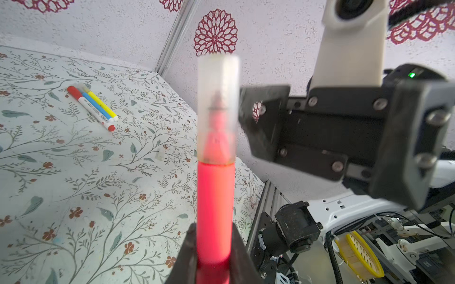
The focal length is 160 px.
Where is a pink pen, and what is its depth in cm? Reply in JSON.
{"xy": [218, 79], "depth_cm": 5.9}
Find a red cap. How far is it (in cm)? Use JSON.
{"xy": [71, 89], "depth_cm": 38.8}
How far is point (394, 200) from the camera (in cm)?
8.7
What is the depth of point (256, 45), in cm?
62.2
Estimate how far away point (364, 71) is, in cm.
11.7
